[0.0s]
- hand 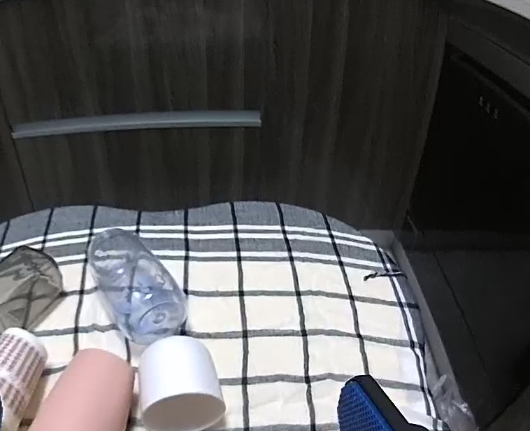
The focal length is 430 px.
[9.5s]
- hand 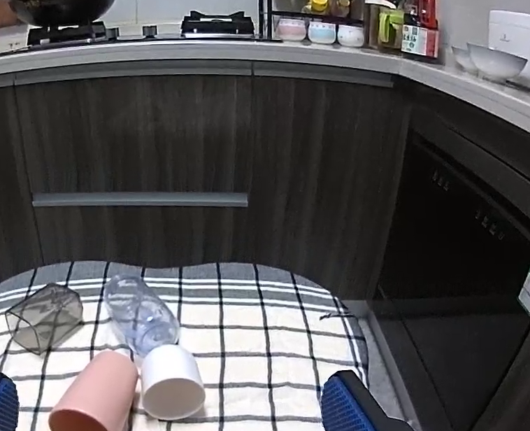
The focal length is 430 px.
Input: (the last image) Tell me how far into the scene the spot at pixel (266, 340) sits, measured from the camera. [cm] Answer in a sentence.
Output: Looking through the camera, the spot at pixel (266, 340) is about 58 cm away.
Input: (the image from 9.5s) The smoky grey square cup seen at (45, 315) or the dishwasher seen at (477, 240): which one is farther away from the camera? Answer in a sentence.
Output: Between the smoky grey square cup seen at (45, 315) and the dishwasher seen at (477, 240), the one lying at greater depth is the dishwasher.
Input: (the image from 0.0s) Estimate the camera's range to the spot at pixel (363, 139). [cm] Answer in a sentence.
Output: The spot at pixel (363, 139) sits 103 cm from the camera.
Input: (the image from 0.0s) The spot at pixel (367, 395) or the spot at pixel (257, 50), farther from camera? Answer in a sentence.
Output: As for the spot at pixel (367, 395) and the spot at pixel (257, 50), the farther away is the spot at pixel (257, 50).
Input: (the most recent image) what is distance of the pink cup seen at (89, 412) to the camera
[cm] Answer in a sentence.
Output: The camera is separated from the pink cup seen at (89, 412) by 35 cm.
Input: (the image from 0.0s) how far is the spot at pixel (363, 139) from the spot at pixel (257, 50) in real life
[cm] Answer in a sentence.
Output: The segment joining the spot at pixel (257, 50) and the spot at pixel (363, 139) has a length of 34 cm.
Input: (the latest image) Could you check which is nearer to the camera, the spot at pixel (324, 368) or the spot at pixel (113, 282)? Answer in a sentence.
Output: Depth-wise, of the spot at pixel (324, 368) and the spot at pixel (113, 282), the nearer is the spot at pixel (324, 368).
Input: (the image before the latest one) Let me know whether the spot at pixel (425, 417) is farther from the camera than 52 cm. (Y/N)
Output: N
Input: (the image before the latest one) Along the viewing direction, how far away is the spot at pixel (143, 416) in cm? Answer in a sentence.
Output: The spot at pixel (143, 416) appears at a camera distance of 30 cm.
